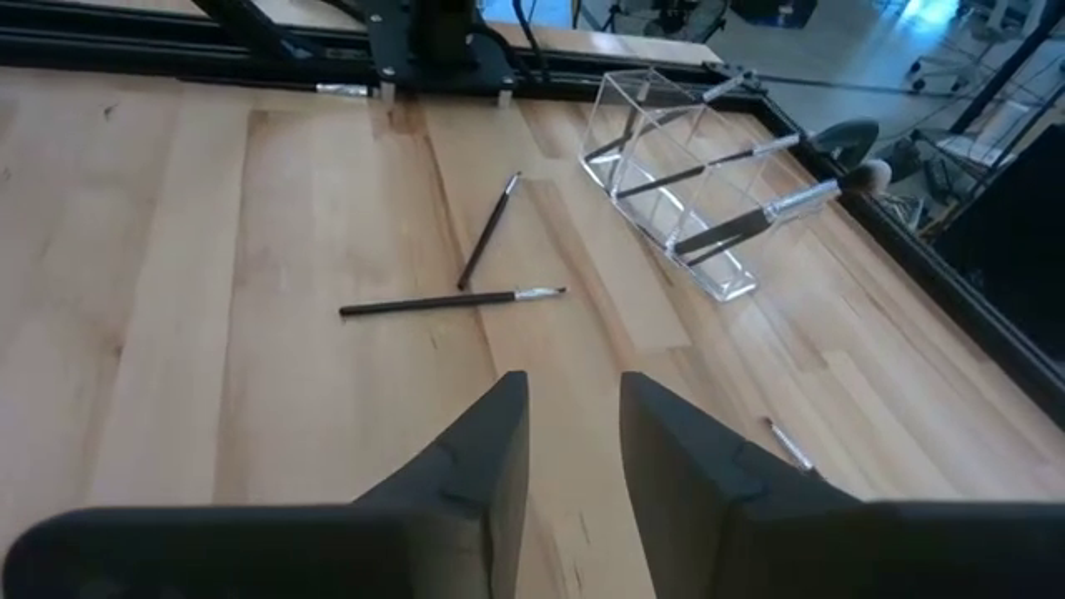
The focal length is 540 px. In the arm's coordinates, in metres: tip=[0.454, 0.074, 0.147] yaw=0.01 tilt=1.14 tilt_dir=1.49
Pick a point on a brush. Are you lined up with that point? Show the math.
Brush: pixel (867, 180)
Going straight down, the gripper lands: below the image
Error right in the image ≈ 0.203 m
Error up in the image ≈ 0.211 m
Image right, in the arm's axes = (cos(yaw), sin(yaw)) = (cos(0.01), sin(0.01)) = (1.000, 0.010)
Image up, in the arm's axes = (-sin(yaw), cos(yaw)) = (-0.010, 1.000)
Move = error right × image right + error up × image up = 0.203 × (1.000, 0.010) + 0.211 × (-0.010, 1.000) = (0.201, 0.213) m
New position = tip + move = (0.454, 0.074) + (0.201, 0.213) = (0.655, 0.287) m
Distance to move = √(0.201² + 0.213²) = 0.293 m
Lined up (within 0.02 m)? 0.293 ≥ 0.02, so no
